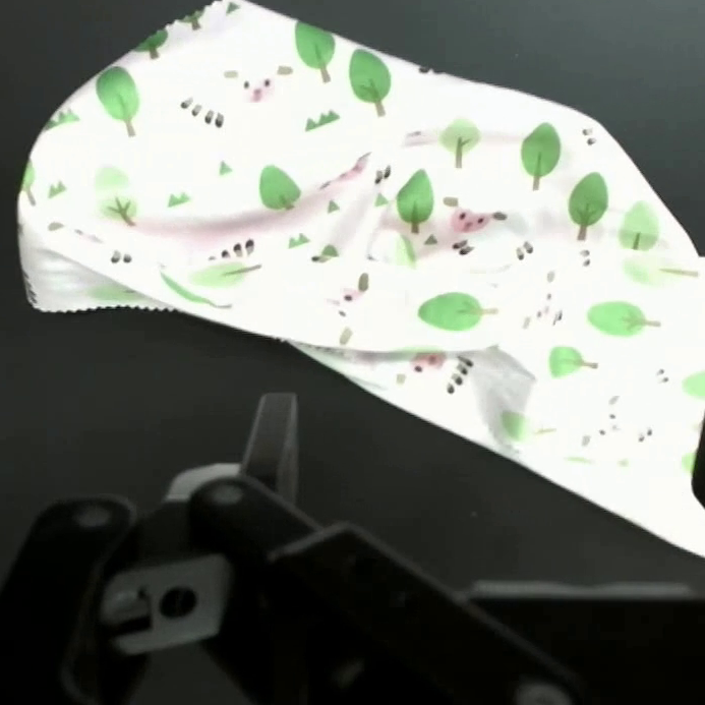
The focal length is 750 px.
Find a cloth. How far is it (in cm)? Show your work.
Location: (315, 191)
Edge pixels: (371, 393), (487, 85)
Span in pixels = √((487 - 371)² + (393 - 85)²) = 329 px
True span ≈ 11.1 cm
Depth = focal length · true span / span in pixels = 750 · 11.1 / 329 = 25.3 cm
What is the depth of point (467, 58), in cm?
25.1
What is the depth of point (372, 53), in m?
0.243
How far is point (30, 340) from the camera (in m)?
0.270
